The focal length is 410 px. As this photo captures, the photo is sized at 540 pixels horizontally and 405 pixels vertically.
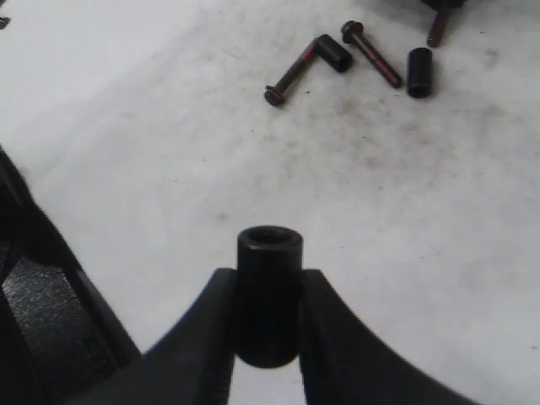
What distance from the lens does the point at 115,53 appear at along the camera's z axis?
500 millimetres

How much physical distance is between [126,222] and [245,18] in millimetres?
239

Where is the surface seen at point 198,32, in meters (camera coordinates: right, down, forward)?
(-0.079, -0.166, 0.455)

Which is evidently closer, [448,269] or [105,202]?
[448,269]

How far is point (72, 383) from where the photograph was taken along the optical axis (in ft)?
1.09

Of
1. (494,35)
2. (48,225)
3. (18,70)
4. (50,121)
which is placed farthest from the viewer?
(18,70)

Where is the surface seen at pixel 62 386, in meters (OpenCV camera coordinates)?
(-0.169, 0.163, 0.336)

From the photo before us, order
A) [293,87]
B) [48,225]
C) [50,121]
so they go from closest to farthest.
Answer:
[293,87] < [48,225] < [50,121]

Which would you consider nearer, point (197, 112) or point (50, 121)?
point (197, 112)

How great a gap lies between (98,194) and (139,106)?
10.3 cm

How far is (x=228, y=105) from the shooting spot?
0.40 meters

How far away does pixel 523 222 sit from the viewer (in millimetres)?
257

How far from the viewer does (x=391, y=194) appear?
0.976 feet

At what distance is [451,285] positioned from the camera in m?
0.26

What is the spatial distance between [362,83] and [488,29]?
10.0 centimetres

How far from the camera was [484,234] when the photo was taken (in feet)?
0.86

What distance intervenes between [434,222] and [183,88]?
0.921ft

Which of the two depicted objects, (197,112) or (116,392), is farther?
(197,112)

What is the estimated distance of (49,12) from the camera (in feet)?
1.98

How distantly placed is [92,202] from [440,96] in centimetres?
33.4

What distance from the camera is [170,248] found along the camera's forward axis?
1.172ft

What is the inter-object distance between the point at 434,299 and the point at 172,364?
0.744 feet

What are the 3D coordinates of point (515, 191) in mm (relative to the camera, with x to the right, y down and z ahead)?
(155, 5, 266)
